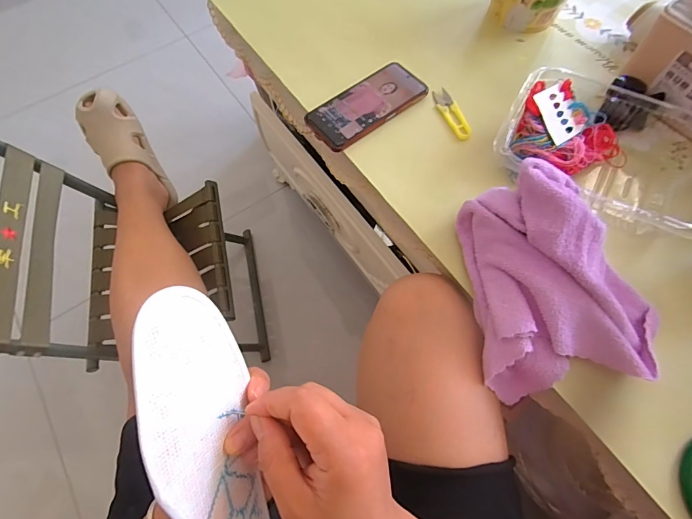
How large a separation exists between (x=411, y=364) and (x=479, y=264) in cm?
12.6

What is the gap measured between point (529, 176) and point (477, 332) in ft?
0.531

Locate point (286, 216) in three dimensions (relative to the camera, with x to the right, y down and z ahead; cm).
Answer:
(-19.3, -14.0, 121.3)

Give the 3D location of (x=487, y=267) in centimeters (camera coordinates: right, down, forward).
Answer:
(14.6, 0.8, 38.5)

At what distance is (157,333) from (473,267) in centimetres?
30.9

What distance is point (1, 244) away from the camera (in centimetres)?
53.0

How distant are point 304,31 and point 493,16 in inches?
11.56

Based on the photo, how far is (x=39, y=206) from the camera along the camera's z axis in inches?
23.80

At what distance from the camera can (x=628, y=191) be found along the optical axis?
0.446m

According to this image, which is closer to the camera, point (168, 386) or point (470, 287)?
point (168, 386)

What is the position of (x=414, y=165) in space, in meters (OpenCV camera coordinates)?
(0.089, -0.122, 0.482)

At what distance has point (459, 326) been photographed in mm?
384

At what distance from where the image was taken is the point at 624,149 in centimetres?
47.3

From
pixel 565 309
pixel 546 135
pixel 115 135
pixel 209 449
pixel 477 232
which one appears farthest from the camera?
pixel 115 135

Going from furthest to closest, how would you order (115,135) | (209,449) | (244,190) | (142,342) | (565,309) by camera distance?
(244,190) > (115,135) > (565,309) > (209,449) > (142,342)

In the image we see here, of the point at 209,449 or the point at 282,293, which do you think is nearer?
the point at 209,449

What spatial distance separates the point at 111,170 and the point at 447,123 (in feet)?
2.082

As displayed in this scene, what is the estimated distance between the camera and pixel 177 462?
0.208 metres

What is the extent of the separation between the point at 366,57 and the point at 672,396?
1.877 feet

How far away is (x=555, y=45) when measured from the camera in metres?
0.556

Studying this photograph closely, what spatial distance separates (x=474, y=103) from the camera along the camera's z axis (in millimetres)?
511

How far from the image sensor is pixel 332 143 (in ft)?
1.580

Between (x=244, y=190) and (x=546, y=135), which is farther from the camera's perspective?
(x=244, y=190)
